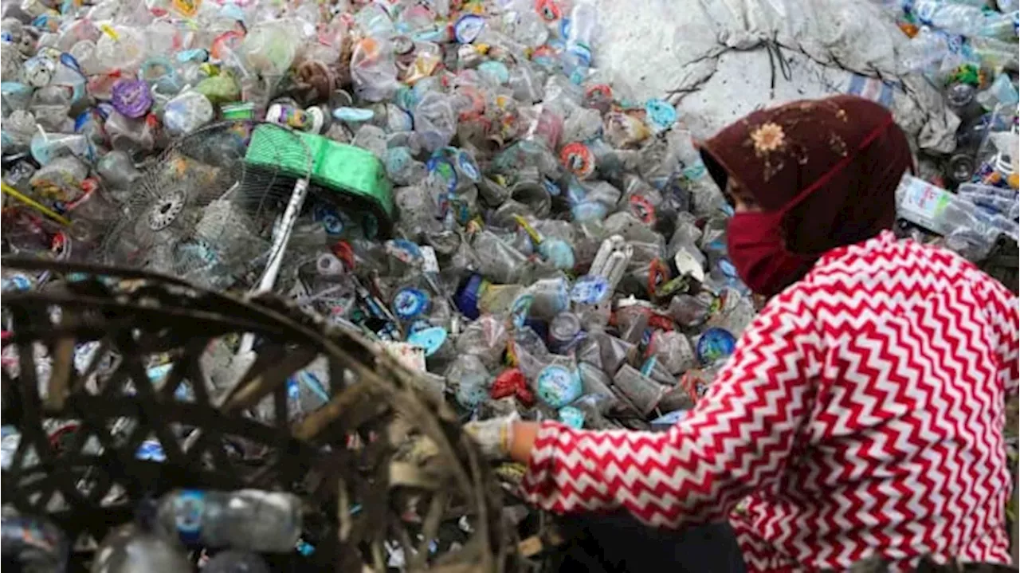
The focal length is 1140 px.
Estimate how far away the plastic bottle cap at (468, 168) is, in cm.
385.7
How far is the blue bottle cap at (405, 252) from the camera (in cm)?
350.8
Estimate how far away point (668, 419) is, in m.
3.281
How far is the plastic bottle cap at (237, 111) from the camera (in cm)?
366.8
